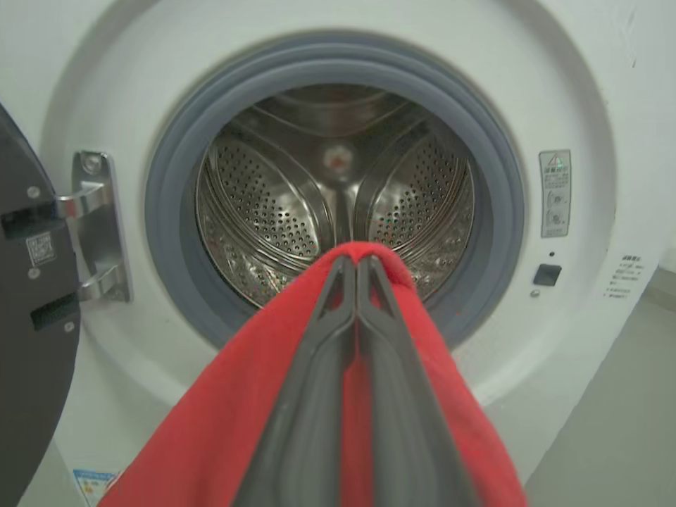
- depth of the surface at (493,211): 30 centimetres
- larger camera distance the surface at (524,70) or the surface at (139,191): the surface at (139,191)
- depth reading for the surface at (141,183): 30 centimetres
